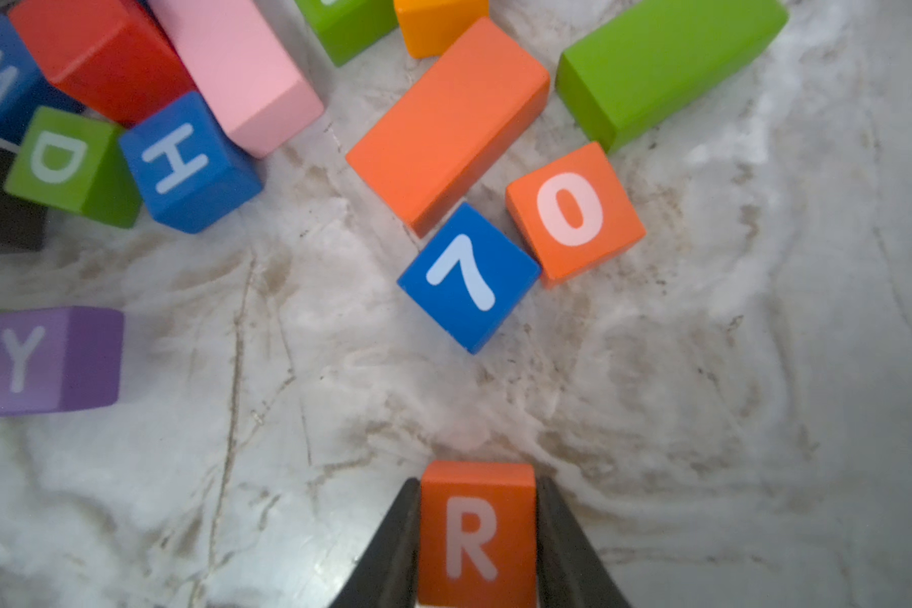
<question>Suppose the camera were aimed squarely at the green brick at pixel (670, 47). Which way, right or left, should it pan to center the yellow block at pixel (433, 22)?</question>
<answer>Left</answer>
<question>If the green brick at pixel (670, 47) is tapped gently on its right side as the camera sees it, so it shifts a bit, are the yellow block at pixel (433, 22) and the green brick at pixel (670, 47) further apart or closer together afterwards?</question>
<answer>Closer together</answer>
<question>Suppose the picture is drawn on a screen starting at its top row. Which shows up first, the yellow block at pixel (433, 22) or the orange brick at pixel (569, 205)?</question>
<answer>The yellow block</answer>
